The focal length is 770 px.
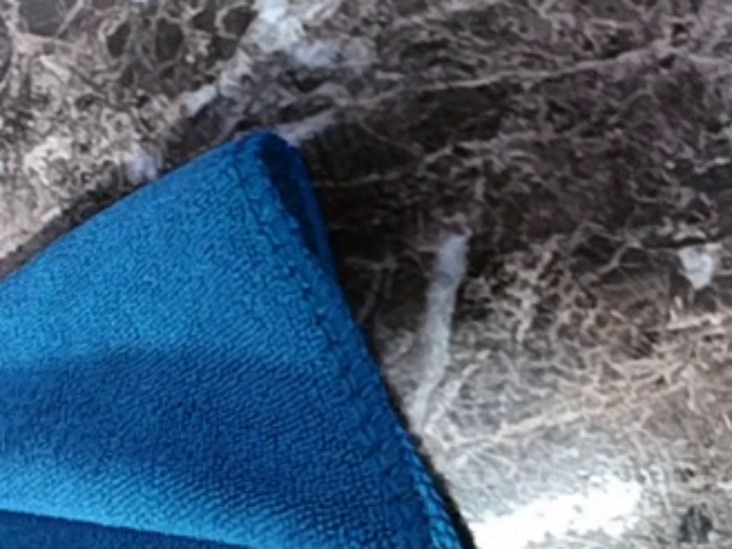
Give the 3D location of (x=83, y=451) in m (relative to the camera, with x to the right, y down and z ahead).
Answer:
(-0.065, 0.041, 0.166)

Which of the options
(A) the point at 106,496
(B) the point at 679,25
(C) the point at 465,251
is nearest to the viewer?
(B) the point at 679,25

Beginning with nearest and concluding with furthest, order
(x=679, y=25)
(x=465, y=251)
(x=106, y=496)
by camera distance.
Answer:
(x=679, y=25), (x=465, y=251), (x=106, y=496)

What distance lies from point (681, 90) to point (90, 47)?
0.387ft

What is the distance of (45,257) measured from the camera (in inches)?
6.39

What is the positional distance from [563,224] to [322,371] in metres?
0.054

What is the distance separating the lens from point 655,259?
0.429 ft

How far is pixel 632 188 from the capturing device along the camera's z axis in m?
0.129

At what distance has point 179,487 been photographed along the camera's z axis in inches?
6.32

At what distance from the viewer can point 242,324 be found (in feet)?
0.490

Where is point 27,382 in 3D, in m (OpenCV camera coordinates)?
(-0.080, 0.026, 0.168)

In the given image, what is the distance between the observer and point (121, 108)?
0.497 feet

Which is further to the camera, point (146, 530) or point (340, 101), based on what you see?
point (146, 530)

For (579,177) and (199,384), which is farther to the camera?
(199,384)

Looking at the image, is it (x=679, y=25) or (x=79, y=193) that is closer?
(x=679, y=25)

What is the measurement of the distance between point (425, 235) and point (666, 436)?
61 mm

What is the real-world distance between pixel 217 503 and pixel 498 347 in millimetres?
70

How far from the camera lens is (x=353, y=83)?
0.137 meters

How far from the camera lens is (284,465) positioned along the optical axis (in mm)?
154

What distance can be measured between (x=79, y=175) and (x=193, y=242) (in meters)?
0.035

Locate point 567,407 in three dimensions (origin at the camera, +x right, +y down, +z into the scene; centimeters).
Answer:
(3.8, 2.6, 14.2)

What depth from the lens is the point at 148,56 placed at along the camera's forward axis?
147mm

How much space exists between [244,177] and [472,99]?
44 mm
